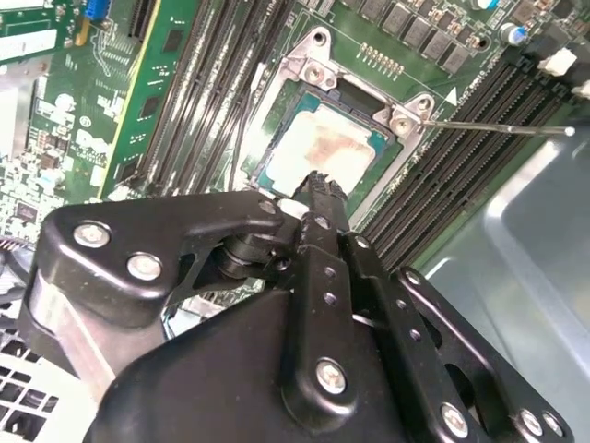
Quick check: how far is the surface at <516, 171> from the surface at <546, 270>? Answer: 2.3 inches
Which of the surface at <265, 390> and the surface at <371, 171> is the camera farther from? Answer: The surface at <371, 171>
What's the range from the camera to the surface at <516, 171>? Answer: 7.3 inches
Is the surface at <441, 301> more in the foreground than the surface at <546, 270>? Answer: Yes
